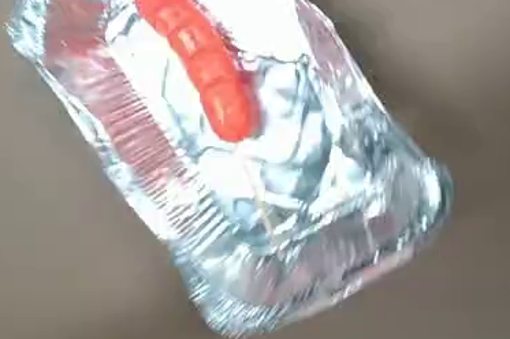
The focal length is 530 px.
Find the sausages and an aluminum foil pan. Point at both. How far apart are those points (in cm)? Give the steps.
Sausages: at (196, 59), depth ≈ 29.9 cm
Aluminum foil pan: at (312, 202), depth ≈ 32.1 cm
Offset across the image ≈ 10.4 cm
Depth offset = 32.1 - 29.9 = 2.2 cm
Distance = √(offset across the image² + depth offset²) = √(10.4² + 2.2²) = 10.6 cm
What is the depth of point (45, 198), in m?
0.360
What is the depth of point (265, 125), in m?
0.310
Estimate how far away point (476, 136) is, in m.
0.312
